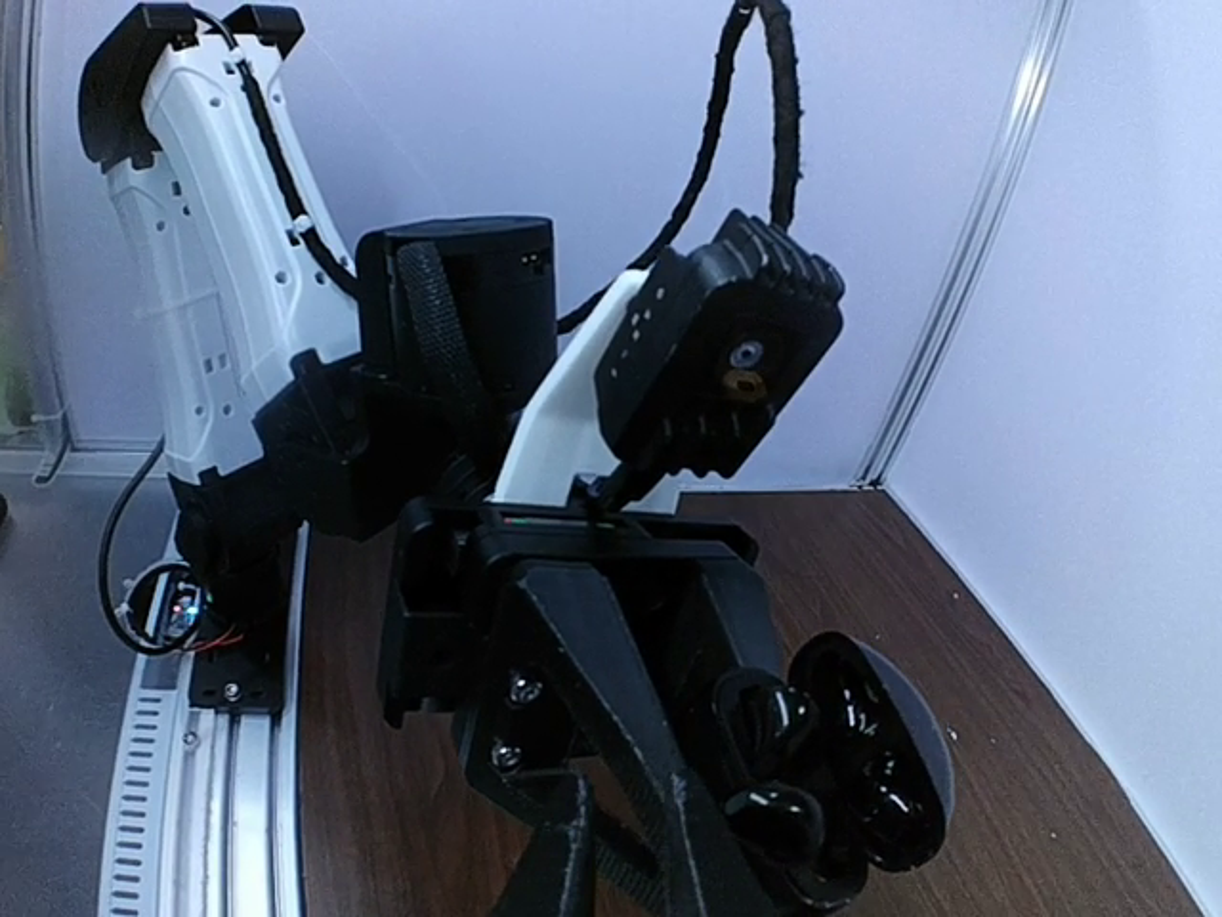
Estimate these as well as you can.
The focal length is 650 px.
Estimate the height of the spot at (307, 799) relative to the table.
0.0 cm.

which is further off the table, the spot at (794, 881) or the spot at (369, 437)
The spot at (794, 881).

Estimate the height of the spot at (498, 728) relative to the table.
27.1 cm.

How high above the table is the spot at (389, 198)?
26.2 cm.

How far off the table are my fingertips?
30.5 cm.

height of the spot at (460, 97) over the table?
35.5 cm.

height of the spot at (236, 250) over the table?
30.7 cm.

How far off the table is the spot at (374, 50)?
38.8 cm.

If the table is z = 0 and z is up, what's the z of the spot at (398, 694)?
26.1 cm.

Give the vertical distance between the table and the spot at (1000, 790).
0.0 cm.

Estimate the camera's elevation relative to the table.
39.8 cm.

